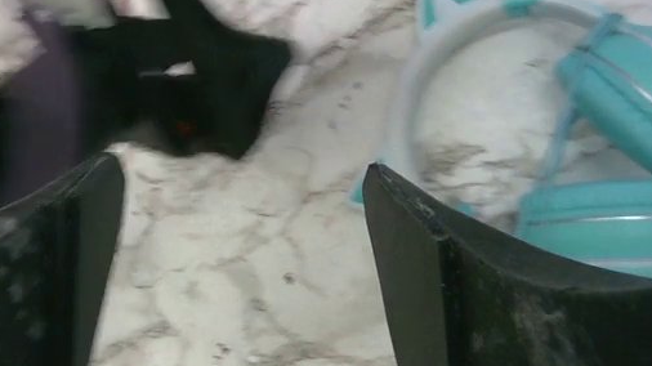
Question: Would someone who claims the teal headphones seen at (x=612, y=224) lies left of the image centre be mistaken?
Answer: yes

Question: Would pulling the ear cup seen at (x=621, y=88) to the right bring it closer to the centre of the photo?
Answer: no

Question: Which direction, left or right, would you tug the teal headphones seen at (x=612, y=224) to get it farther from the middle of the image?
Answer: right

